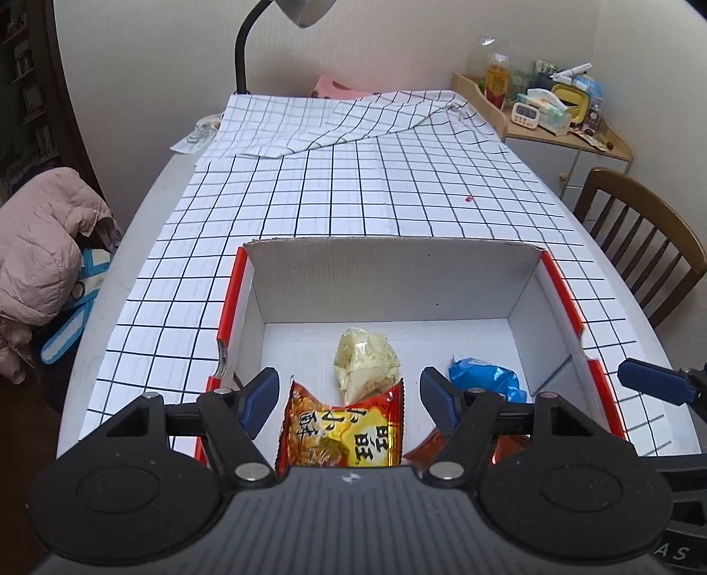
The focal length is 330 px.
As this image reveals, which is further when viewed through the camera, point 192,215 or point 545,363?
point 192,215

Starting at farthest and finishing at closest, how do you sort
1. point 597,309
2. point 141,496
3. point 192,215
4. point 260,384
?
point 192,215 → point 597,309 → point 260,384 → point 141,496

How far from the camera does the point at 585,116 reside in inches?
30.90

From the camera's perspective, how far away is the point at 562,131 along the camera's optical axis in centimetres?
72.7

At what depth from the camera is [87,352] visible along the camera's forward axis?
0.300 meters

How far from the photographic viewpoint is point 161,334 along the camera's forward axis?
0.324 m

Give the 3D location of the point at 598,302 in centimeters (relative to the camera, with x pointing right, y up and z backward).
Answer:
(34.7, -1.1, -36.8)

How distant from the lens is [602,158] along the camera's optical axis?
0.738 m

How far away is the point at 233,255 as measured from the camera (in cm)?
40.8

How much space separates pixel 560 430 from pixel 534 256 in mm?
242

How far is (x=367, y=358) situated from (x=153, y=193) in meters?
0.516

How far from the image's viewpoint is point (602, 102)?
2.590 feet

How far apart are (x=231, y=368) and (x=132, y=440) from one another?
0.154 metres

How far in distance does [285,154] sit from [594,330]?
0.594 meters

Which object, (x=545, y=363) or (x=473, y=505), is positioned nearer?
(x=473, y=505)

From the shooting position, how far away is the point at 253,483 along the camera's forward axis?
0.057 metres

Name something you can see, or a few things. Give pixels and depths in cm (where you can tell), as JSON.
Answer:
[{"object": "wooden chair", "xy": [656, 209]}, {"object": "pink jacket", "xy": [40, 239]}, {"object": "pale yellow snack bag", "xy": [367, 363], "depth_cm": 26.1}, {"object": "red-and-yellow packet", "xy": [343, 431], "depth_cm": 20.6}, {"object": "white cardboard box", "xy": [389, 274], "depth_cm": 29.5}, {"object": "blue packet", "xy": [486, 378], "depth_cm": 24.9}]

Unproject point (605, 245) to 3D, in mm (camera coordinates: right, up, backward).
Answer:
(760, 147, -764)
